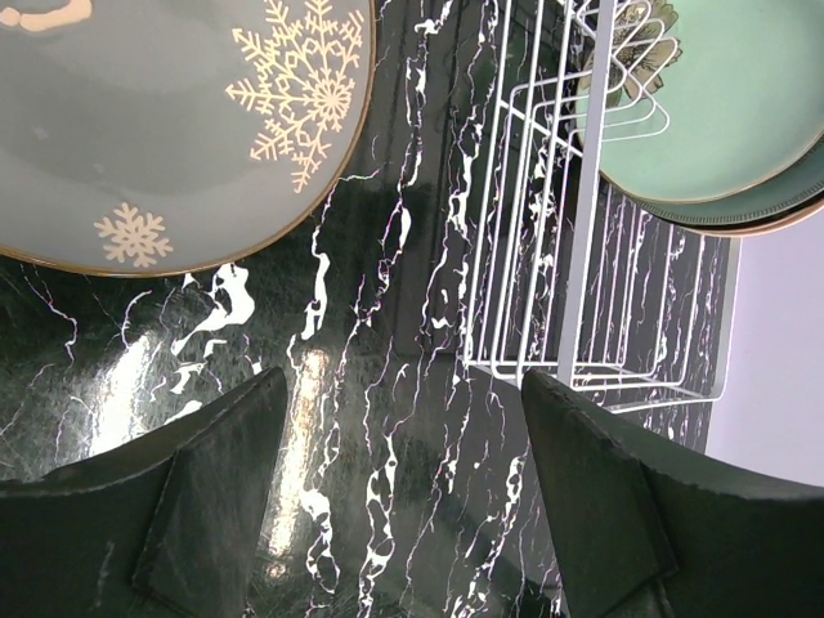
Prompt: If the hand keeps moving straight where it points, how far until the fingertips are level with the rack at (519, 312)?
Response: That'd be 20.8 centimetres.

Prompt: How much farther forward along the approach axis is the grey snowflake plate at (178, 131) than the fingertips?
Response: The grey snowflake plate at (178, 131): 10.5 centimetres.

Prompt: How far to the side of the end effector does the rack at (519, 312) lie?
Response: Around 9.4 centimetres right.

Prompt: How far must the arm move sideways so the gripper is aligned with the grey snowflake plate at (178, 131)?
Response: It comes to 9.4 centimetres left.

